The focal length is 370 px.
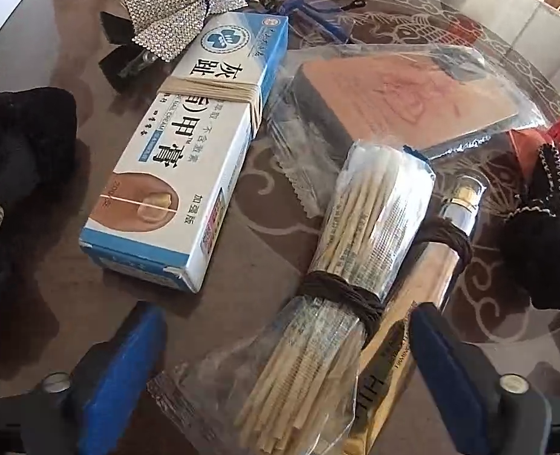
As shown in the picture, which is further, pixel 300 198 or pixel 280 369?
pixel 300 198

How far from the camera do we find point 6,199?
0.350ft

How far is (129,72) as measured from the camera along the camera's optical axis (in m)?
0.157

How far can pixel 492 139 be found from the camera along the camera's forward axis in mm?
210

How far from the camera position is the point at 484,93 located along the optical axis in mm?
208

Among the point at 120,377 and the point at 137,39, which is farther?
the point at 137,39

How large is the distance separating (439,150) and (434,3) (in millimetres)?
236

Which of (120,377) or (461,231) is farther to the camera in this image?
(461,231)

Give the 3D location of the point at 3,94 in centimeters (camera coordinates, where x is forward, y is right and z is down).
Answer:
(11.6, -11.5, -5.3)

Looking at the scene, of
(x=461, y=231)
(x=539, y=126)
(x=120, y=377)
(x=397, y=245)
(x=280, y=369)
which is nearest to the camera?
(x=120, y=377)

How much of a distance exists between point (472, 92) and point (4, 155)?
0.251 meters

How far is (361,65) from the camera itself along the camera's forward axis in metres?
0.190

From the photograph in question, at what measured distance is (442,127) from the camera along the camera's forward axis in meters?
0.179

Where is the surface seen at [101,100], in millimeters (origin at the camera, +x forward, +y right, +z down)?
(161, -88, -62)

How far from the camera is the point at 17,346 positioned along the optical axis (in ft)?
0.342

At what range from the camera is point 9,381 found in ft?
0.320

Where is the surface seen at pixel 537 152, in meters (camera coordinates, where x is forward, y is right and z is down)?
(0.183, 0.156, -0.043)

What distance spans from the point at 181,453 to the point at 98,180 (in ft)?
0.359

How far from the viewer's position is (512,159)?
20.6 centimetres

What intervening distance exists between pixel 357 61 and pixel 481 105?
85mm

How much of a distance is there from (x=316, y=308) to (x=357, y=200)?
41mm

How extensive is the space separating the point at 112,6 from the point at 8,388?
0.751 feet

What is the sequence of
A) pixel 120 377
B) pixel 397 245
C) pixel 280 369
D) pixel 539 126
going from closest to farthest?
pixel 120 377 → pixel 280 369 → pixel 397 245 → pixel 539 126
